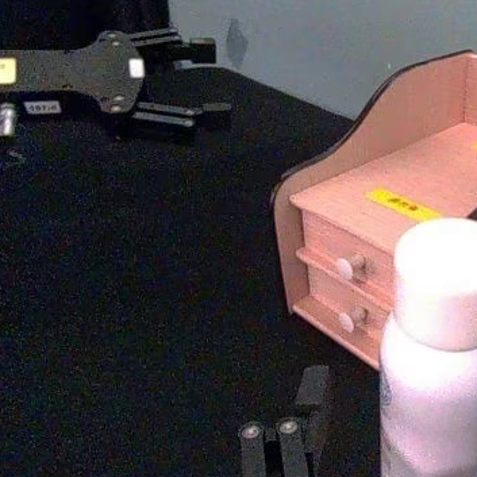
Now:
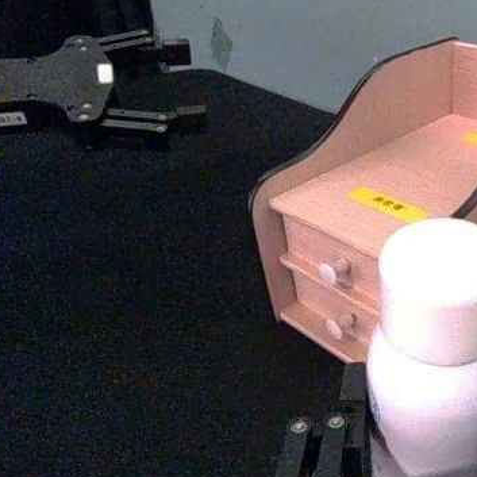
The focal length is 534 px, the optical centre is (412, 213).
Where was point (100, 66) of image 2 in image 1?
[132, 61]
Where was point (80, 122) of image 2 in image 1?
[112, 113]
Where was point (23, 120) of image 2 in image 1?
[58, 109]
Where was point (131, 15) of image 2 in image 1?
[149, 12]
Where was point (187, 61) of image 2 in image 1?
[211, 60]
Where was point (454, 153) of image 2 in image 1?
[466, 160]
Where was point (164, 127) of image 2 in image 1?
[191, 122]
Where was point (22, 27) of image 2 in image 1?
[41, 19]
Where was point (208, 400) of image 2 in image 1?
[224, 385]
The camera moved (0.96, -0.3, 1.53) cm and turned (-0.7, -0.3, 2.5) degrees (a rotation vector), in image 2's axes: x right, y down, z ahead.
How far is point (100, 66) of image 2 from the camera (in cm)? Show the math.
In image 1: (132, 61)
Lens distortion: small
Corrected for the turn = (132, 61) rotated by (0.7, 0.3, -2.5) degrees = (128, 67)
Parallax in x = 128 − 100 = 28 px
Pixels from centre = 128 − 412 = -284 px
Depth = (focal length × move right − pixels from centre × move ahead) ÷ parallax = (534 × 0.96 − (-284) × 1.53) ÷ 28 = (512.64 − (-434.52)) ÷ 28 = 947.16 ÷ 28 = 33.8 cm
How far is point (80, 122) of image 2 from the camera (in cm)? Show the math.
In image 1: (112, 113)
Lens distortion: small
Corrected for the turn = (112, 113) rotated by (0.7, 0.3, -2.5) degrees = (111, 120)
Parallax in x = 111 − 80 = 31 px
Pixels from centre = 111 − 412 = -301 px
Depth = (focal length × move right − pixels from centre × move ahead) ÷ parallax = (534 × 0.96 − (-301) × 1.53) ÷ 31 = (512.64 − (-460.53)) ÷ 31 = 973.17 ÷ 31 = 31.4 cm
